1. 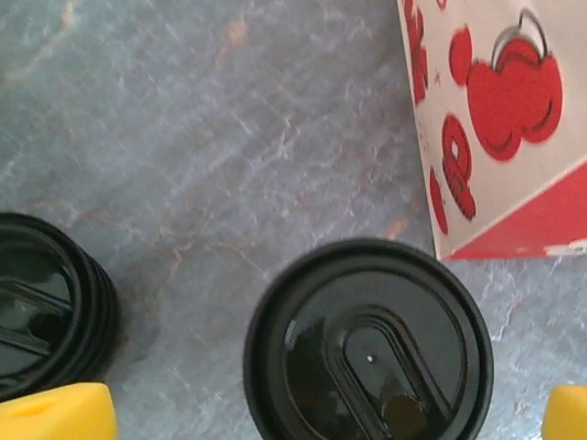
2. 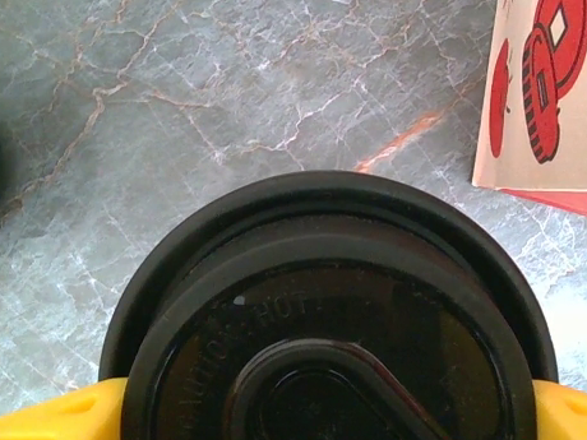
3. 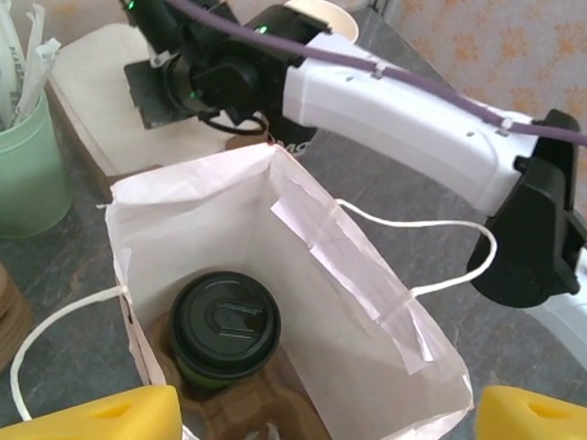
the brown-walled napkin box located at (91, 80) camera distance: 24.4 in.
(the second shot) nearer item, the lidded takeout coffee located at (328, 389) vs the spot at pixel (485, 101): The lidded takeout coffee located at (328, 389).
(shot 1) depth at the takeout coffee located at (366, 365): 6.5 in.
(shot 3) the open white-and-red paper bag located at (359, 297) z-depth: 13.2 in.
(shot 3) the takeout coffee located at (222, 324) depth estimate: 15.5 in.
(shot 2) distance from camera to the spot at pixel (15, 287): 8.4 in.
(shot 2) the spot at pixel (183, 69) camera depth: 7.9 in.
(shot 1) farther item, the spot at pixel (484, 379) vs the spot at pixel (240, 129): The spot at pixel (240, 129).
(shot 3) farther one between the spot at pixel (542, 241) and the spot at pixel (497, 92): The spot at pixel (497, 92).
